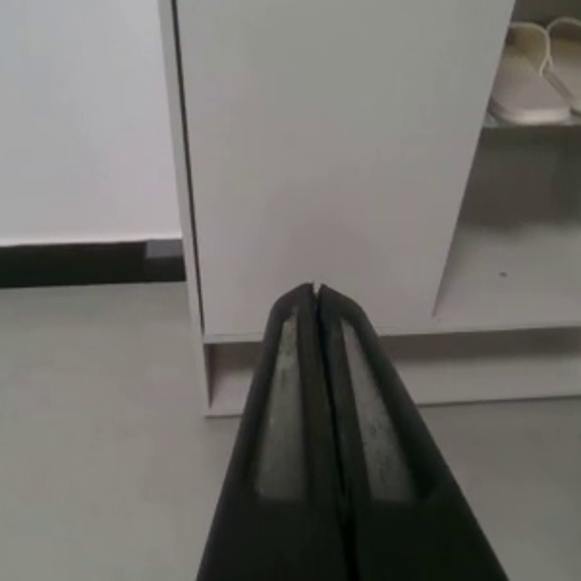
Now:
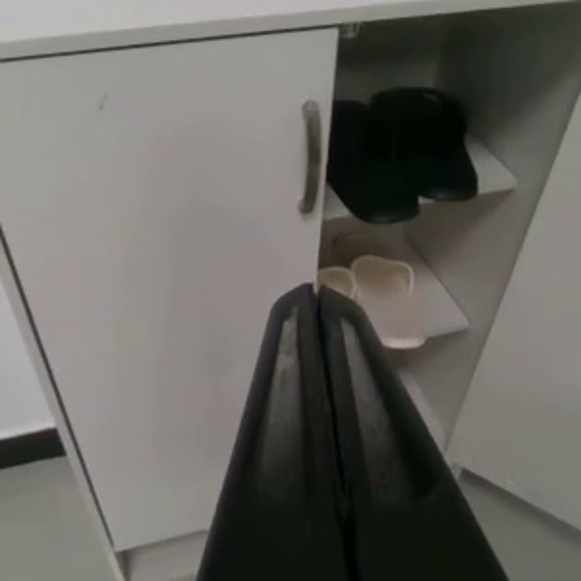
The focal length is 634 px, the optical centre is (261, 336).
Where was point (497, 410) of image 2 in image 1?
out of view
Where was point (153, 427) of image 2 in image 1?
[286, 119]
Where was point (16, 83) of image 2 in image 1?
out of view
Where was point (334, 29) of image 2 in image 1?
out of view
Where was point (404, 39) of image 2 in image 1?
out of view
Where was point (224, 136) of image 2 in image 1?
out of view
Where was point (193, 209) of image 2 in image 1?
out of view
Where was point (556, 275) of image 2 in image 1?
out of view
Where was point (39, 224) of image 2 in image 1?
out of view
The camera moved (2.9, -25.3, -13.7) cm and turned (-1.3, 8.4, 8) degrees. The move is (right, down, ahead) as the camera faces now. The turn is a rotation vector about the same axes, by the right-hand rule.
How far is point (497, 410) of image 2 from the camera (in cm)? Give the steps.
Same point in image 1: out of view, so can't triangulate
Estimated depth ≈ 73.6 cm
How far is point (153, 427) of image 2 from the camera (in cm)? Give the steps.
Same point in image 1: (286, 119)
Lens distortion: small
Without the rotation = (286, 119) rotated by (1.3, -8.4, -8) degrees = (161, 106)
Shift in y = 106 - 427 = -321 px
Pixels from centre = 106 - 336 = -230 px
Depth = (focal length × move down - pixels from centre × move ahead) / shift = (634 × (-25.3) - (-230) × (-13.7)) / (-321) = (-16040.2 - 3151) / (-321) = -19191.2 / (-321) = 59.8 cm
